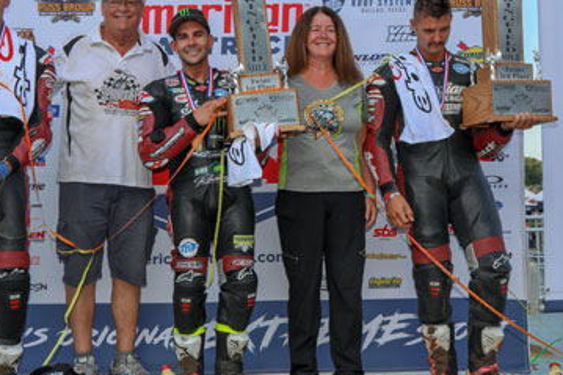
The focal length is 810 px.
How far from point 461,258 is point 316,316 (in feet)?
4.50

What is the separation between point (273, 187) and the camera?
4867 mm

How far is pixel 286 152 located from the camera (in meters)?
3.92

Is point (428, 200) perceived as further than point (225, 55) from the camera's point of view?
No

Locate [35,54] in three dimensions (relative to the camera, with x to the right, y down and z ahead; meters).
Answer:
(-1.18, -0.64, 3.78)

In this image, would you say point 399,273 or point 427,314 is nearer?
point 427,314

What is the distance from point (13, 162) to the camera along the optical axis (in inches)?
139

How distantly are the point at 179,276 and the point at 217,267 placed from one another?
2.90 feet

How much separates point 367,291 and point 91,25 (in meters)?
2.28

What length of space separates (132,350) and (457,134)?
1965 mm

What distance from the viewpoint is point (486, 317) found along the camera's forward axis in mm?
3948

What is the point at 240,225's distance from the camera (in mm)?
3778

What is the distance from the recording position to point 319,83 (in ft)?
12.8

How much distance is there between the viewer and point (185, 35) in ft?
12.3

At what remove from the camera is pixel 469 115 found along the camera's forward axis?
3.93 metres

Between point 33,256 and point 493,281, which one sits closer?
point 493,281

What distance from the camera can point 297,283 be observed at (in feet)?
12.8

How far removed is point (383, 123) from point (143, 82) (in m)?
1.27

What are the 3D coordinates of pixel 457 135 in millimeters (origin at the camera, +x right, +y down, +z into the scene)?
(846, -253, 3996)

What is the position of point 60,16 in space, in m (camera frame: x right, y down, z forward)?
(-1.31, -1.01, 4.67)

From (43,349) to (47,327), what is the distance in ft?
0.42
